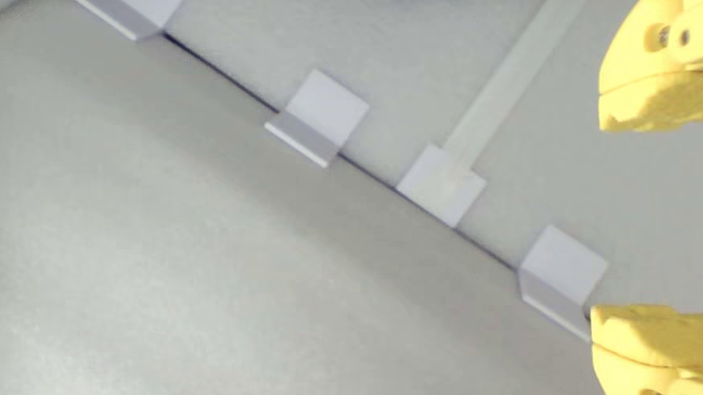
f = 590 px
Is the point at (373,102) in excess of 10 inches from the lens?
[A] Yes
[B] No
[A] Yes
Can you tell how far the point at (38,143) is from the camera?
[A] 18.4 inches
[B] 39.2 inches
[A] 18.4 inches
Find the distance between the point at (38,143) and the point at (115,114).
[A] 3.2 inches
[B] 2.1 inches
[A] 3.2 inches
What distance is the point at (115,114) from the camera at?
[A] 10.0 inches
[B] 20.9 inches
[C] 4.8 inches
[B] 20.9 inches
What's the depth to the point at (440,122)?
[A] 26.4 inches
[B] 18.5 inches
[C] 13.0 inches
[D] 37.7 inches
[A] 26.4 inches
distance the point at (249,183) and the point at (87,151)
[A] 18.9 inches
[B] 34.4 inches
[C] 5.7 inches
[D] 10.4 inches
[C] 5.7 inches
